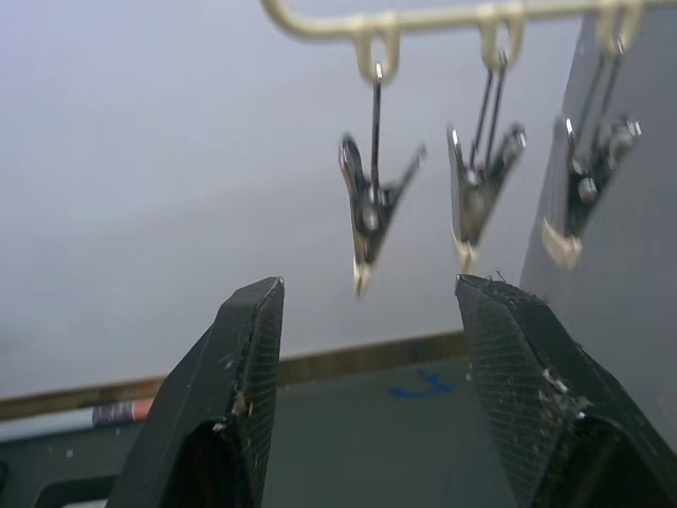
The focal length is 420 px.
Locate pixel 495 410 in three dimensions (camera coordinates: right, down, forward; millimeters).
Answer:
(32, 32, 82)

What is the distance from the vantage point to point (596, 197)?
277mm

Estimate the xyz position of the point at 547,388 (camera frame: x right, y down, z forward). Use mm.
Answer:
(32, 21, 63)

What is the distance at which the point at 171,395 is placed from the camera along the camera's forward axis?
0.064 meters

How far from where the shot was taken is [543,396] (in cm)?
6.4

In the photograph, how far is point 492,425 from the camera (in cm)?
8.4

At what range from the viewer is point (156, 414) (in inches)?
2.43

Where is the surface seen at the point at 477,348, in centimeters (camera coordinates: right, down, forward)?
(3.2, 2.3, 9.5)

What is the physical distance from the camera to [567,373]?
0.206ft

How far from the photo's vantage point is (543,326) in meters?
0.072

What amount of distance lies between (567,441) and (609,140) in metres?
0.259

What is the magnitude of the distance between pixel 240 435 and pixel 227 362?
0.038ft

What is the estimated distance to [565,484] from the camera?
2.46 inches

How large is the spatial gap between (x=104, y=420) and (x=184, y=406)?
116.1 cm

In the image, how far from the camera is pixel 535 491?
67 millimetres
